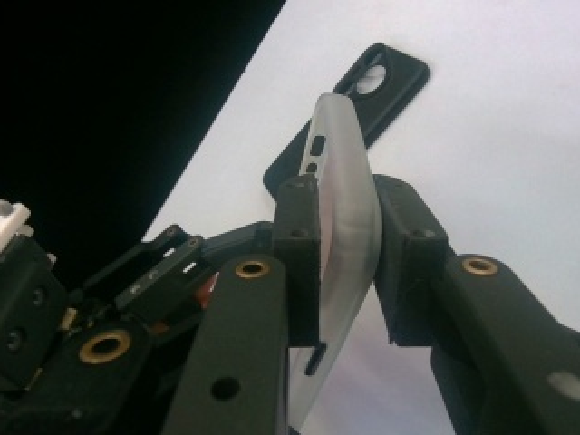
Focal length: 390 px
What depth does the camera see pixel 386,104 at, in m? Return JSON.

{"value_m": 0.302}

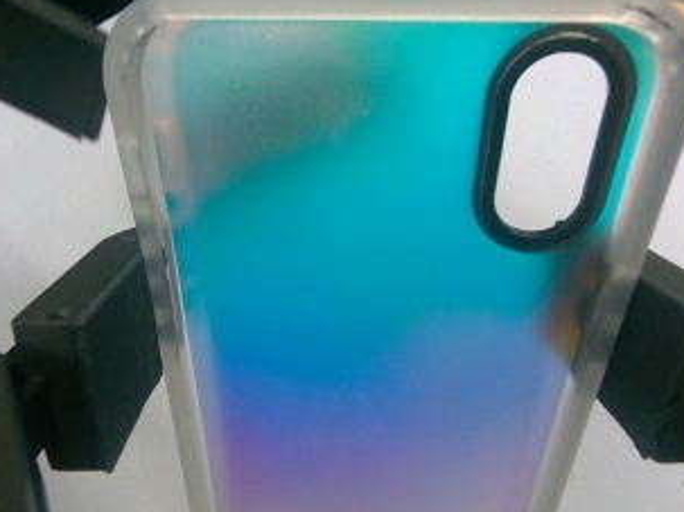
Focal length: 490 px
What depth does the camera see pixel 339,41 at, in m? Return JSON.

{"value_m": 0.063}

